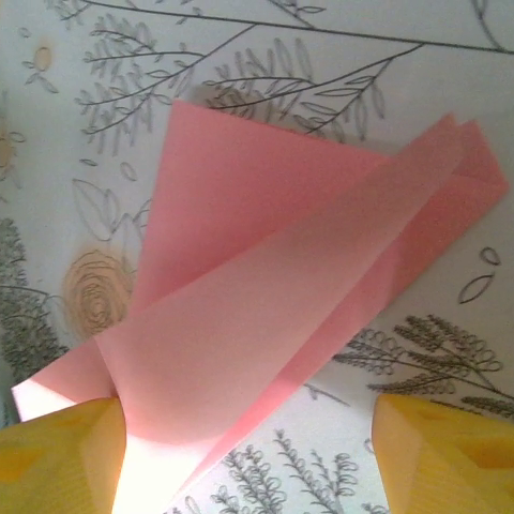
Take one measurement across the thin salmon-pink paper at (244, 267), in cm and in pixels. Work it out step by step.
Real span ≈ 6.8 cm
Endpoints: (159, 177), (329, 357)
Span in the image = sqrt((329 - 159)^2 + (357 - 177)^2) = 248 px
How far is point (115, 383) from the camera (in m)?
0.101
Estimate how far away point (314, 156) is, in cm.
9.5
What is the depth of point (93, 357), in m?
0.103
